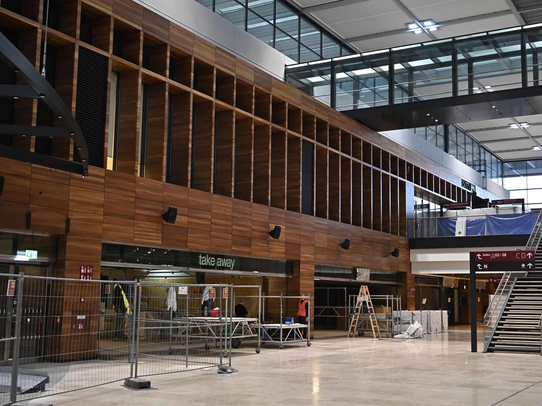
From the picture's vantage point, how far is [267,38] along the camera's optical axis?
90.9 feet

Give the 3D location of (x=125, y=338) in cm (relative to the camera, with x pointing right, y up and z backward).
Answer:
(-299, -279, -1311)

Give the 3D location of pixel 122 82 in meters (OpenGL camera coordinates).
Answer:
(-4.21, 3.42, -18.00)

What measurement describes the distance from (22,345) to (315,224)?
14.0 metres

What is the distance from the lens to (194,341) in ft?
59.8

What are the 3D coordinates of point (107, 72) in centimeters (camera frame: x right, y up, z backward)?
(-431, 343, -1673)

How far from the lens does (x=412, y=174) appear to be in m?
35.8

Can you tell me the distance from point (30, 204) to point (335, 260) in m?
15.4

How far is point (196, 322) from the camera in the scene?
16.1 meters

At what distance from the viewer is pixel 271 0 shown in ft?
91.6

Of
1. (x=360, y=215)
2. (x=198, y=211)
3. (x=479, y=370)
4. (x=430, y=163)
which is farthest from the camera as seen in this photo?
(x=430, y=163)

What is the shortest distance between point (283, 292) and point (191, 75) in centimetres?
924

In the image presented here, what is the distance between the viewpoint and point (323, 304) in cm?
3653

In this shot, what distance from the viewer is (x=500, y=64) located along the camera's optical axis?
2506cm

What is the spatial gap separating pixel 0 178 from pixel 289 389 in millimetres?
7467

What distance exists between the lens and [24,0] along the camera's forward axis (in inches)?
595

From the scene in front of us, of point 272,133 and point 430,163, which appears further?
point 430,163

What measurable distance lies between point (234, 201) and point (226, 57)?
482cm

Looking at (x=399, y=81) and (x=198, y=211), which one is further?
(x=399, y=81)

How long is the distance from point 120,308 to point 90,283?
1.07 meters

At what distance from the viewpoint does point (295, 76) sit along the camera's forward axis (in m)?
26.7

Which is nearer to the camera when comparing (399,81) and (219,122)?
(219,122)

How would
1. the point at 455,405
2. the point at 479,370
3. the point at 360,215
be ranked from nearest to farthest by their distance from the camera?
1. the point at 455,405
2. the point at 479,370
3. the point at 360,215
